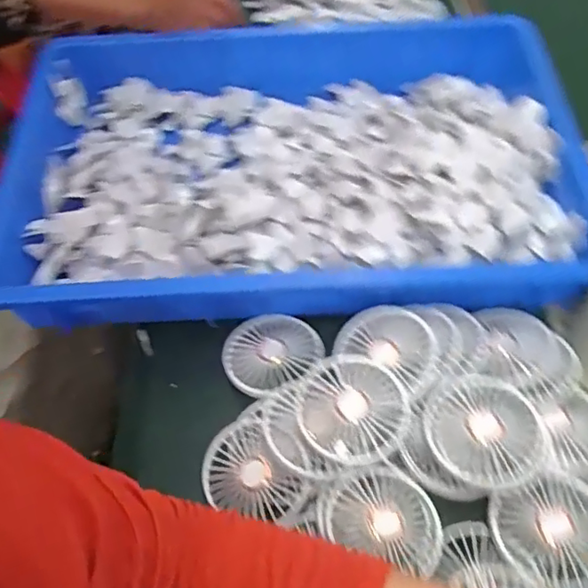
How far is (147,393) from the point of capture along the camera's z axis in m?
0.53

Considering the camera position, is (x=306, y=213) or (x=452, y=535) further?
(x=306, y=213)

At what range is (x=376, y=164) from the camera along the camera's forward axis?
0.58 m

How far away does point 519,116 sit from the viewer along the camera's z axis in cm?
58.6

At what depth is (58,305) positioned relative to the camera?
1.585ft

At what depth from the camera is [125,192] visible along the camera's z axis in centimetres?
59.4

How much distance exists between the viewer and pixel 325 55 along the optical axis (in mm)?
725

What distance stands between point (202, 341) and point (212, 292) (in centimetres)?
6.7

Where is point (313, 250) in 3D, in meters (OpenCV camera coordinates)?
(0.019, -0.042, 0.564)

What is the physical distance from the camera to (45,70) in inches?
25.58

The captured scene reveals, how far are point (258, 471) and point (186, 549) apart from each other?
0.351 ft

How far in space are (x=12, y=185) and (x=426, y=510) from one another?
49.9 cm

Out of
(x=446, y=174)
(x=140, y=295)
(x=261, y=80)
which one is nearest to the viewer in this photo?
(x=140, y=295)

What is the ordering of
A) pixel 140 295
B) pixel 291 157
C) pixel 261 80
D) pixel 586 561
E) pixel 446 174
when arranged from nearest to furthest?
pixel 586 561 < pixel 140 295 < pixel 446 174 < pixel 291 157 < pixel 261 80

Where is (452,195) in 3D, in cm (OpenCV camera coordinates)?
(14.4, -8.8, 51.8)

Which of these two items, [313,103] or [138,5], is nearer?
[313,103]

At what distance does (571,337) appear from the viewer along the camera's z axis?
0.52 m

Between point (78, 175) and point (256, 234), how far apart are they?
0.22m

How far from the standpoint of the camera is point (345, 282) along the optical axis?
0.48 m

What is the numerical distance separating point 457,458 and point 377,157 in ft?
1.02

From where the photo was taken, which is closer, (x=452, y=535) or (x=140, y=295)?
(x=452, y=535)

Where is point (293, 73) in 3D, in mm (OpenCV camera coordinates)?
(-1, -283, 747)

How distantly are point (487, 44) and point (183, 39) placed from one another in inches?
14.60
